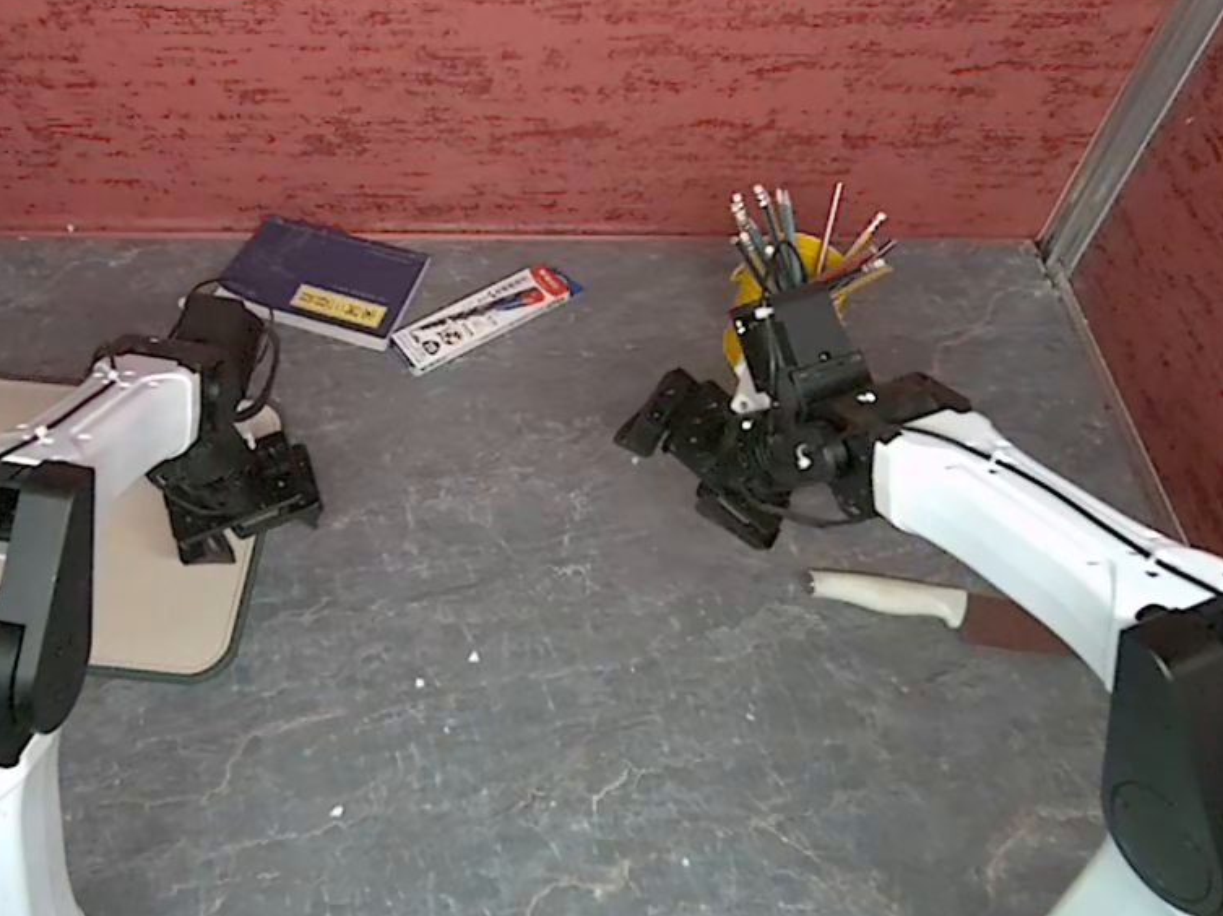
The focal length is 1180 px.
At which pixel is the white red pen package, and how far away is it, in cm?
(514, 301), 116.2 cm
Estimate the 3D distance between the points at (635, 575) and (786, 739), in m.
0.173
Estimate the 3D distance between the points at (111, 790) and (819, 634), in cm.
56.8
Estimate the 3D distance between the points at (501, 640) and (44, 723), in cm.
47.4
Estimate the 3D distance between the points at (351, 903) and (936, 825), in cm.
43.1
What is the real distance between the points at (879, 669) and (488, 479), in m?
0.357
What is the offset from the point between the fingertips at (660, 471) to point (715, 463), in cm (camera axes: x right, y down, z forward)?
1.9, -1.7, -10.7
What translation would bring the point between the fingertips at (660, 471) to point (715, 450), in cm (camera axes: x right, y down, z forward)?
1.9, -2.6, -10.8
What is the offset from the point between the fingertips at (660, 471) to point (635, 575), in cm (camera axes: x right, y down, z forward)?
-0.8, 9.4, 6.7
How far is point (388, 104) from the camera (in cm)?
113.3
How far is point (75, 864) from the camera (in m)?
0.841
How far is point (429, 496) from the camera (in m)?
1.040
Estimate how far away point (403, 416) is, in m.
1.097
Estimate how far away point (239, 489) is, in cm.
86.8
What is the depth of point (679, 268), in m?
1.221
